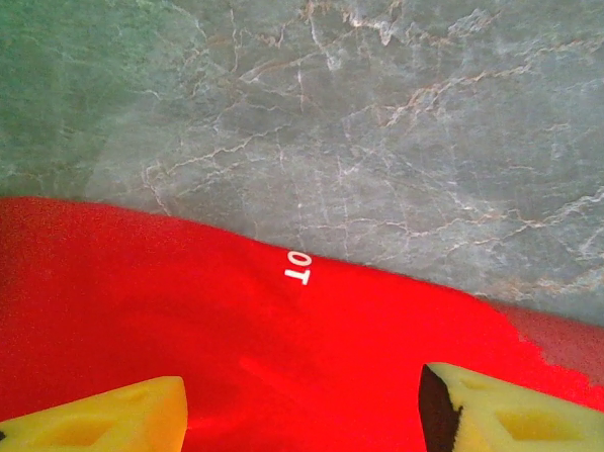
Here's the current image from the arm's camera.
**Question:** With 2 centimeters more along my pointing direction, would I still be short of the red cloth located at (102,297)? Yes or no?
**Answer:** Yes.

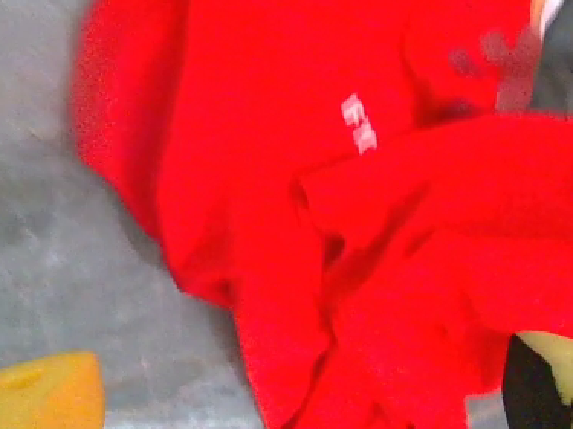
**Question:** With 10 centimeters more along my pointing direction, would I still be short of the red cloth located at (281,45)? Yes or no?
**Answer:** Yes.

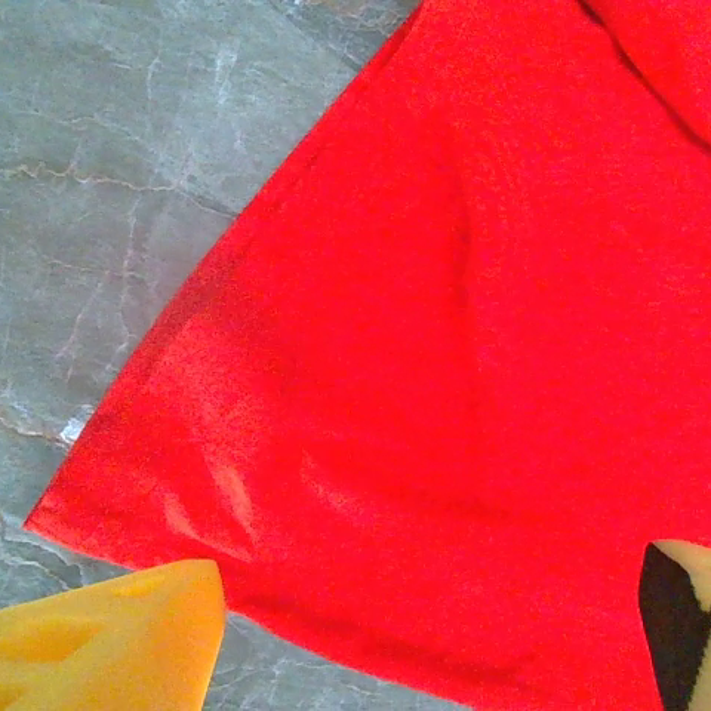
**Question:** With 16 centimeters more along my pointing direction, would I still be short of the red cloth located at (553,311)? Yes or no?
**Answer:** No.

